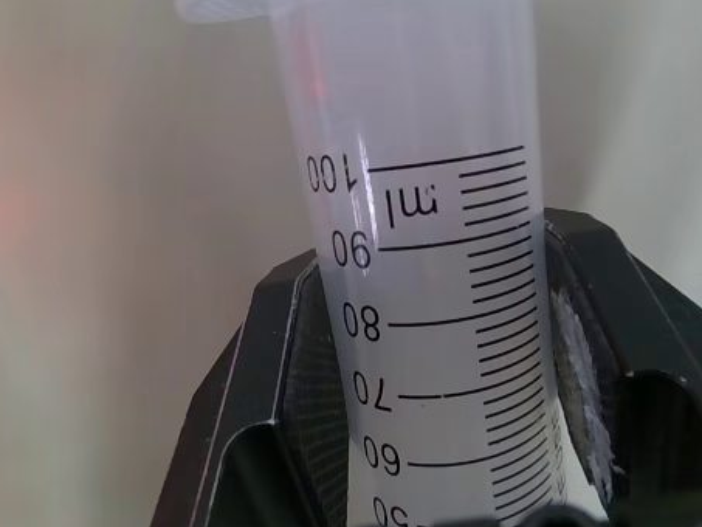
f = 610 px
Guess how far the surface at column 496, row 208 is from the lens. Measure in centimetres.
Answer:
It's roughly 8 centimetres from the lens.
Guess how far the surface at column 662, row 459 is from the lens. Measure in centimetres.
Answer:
It's roughly 6 centimetres from the lens.
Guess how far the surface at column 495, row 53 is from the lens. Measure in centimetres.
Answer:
It's roughly 7 centimetres from the lens.
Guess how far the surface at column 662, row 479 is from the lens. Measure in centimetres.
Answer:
It's roughly 6 centimetres from the lens.
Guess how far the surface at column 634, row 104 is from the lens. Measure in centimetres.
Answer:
It's roughly 9 centimetres from the lens.
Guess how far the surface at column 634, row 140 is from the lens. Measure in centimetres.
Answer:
It's roughly 10 centimetres from the lens.
